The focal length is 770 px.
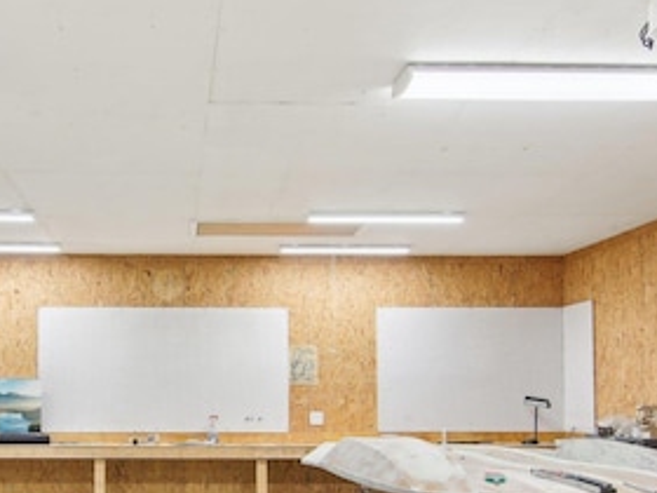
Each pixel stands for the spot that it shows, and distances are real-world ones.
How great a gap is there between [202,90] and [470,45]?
113cm

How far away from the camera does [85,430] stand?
700 centimetres

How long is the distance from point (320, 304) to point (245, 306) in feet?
2.44

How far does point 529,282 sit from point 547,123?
163 inches

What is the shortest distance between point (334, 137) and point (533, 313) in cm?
445

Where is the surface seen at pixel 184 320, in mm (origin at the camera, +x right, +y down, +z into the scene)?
(-1411, 717, 7394)

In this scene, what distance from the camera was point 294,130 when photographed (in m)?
4.17

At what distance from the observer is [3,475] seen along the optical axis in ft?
22.2

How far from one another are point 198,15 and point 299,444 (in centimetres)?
492

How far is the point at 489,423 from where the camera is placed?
782 centimetres

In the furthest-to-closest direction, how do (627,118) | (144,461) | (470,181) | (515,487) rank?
(144,461) > (470,181) > (627,118) > (515,487)

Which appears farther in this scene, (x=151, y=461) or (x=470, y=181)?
(x=151, y=461)

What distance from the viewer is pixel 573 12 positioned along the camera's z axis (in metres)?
3.11

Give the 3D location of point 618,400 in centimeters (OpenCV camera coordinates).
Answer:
(242, 135, 709)

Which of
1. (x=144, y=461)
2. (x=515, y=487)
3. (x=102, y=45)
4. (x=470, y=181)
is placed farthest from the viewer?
(x=144, y=461)

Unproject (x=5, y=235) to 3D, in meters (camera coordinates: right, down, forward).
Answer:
(-2.79, -0.11, 6.39)

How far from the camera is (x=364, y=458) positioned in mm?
4533

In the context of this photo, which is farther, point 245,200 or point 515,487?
point 245,200

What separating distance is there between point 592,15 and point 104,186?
10.1 feet

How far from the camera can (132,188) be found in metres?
5.11

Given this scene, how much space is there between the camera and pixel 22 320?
7117mm

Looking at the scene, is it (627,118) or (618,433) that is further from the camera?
(618,433)

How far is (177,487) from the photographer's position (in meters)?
7.06
